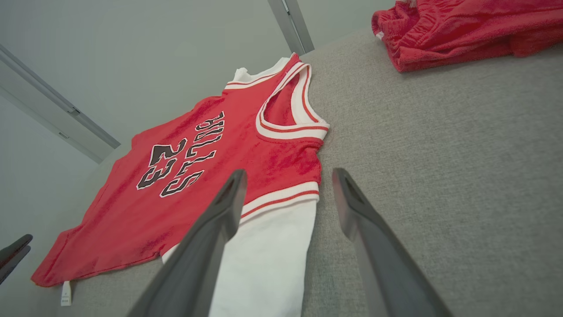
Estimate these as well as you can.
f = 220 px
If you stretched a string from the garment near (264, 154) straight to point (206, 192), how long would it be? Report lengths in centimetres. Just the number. 7.4
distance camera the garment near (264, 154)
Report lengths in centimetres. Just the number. 21.6
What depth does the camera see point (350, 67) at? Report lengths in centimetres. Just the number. 26.7
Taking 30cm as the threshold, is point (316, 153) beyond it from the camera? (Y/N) N
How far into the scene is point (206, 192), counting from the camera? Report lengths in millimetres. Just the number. 229
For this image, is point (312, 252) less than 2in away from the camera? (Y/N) N
